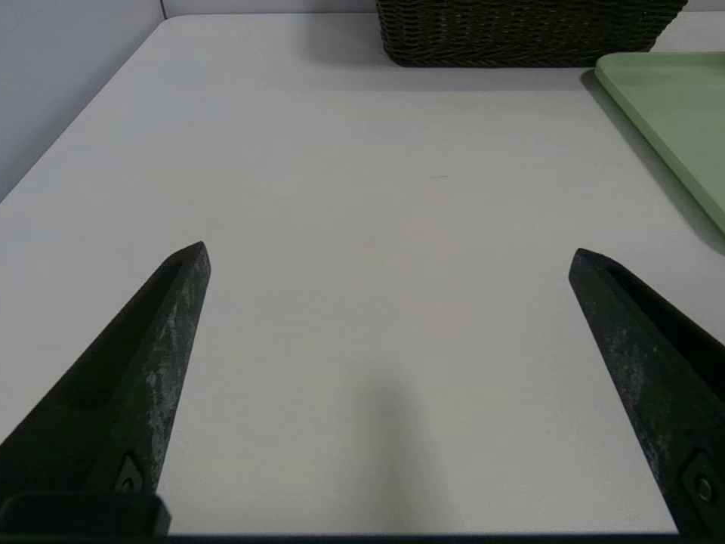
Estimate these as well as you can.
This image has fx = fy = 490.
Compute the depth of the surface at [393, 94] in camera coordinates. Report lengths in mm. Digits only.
398
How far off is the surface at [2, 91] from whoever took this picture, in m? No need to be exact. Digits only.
0.31
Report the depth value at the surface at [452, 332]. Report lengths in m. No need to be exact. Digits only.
0.22
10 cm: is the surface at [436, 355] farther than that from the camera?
yes
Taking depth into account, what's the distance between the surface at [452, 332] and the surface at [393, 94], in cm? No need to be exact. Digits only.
25
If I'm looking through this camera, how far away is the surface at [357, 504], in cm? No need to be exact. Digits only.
17
